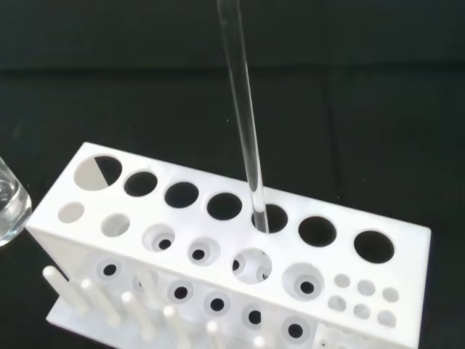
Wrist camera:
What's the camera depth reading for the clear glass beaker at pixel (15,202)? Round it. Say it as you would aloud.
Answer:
Thirty-five centimetres
